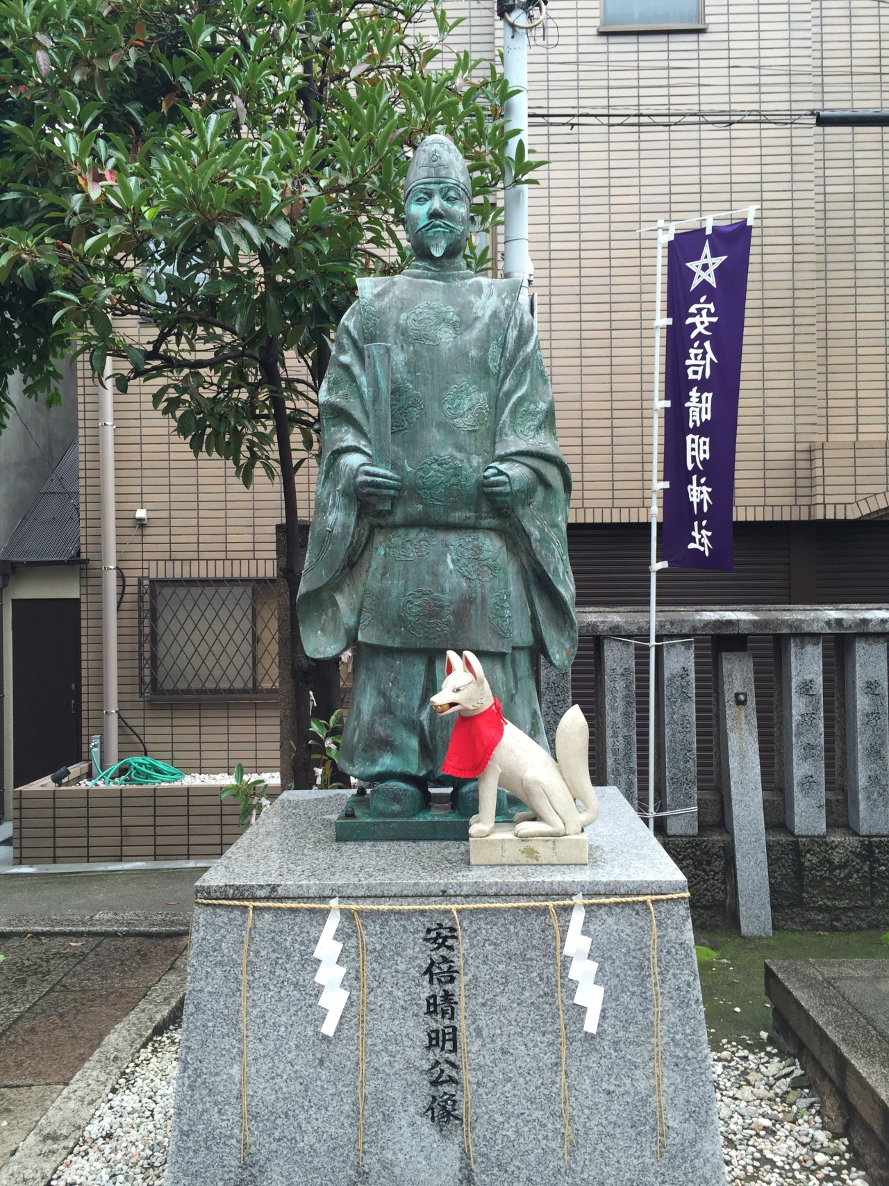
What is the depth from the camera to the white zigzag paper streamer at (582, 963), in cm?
281.1
